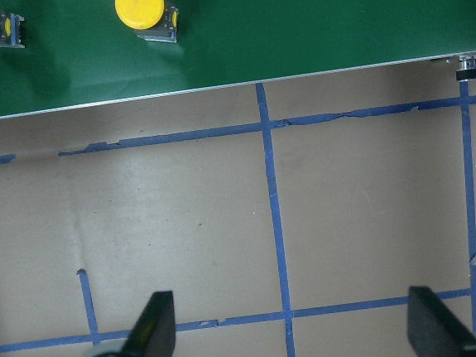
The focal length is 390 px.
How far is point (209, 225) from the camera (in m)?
0.47
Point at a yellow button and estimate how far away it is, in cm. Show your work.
Pixel: (139, 1)
Endpoints: (115, 4), (164, 4)
Apparent size = 164 - 115 = 49 px
Real size ≈ 4.0 cm
Depth = focal length × real size / apparent size = 390 × 4.0 / 49 = 31.8 cm
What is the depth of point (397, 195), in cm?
46.8
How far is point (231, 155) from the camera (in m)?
0.46
